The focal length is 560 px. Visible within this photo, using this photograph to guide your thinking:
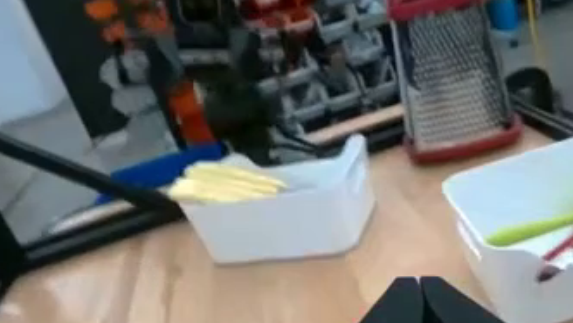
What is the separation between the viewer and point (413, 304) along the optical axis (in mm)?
86

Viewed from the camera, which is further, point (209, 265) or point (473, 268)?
point (209, 265)

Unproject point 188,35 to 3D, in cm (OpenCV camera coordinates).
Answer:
(-10.1, -13.2, 62.7)

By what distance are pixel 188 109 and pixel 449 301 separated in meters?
2.741

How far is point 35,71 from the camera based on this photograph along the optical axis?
516.9 cm

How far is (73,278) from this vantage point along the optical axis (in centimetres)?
74.7

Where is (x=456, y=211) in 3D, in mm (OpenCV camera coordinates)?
(137, 40, 436)

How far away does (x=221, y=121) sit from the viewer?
2.506ft

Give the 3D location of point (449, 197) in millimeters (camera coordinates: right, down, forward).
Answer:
(137, 30, 454)

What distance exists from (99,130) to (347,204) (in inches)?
152.52

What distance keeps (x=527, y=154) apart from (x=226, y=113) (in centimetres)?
40.8

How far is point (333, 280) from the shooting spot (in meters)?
0.542

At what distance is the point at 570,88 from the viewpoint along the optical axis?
2.972 meters

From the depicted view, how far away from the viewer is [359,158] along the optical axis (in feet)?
2.047

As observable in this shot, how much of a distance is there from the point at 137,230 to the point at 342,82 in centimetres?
175.6

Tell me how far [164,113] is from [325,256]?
2.316m

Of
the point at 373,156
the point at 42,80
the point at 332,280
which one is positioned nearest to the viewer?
the point at 332,280

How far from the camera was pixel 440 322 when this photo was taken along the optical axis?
0.080 m

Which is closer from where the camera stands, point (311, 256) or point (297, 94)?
point (311, 256)

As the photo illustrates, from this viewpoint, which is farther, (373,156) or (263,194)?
(373,156)

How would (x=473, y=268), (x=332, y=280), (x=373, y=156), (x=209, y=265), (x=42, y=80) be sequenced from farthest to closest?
(x=42, y=80) > (x=373, y=156) > (x=209, y=265) > (x=332, y=280) > (x=473, y=268)

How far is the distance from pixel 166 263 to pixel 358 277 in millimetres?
273

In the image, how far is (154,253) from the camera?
2.432 feet
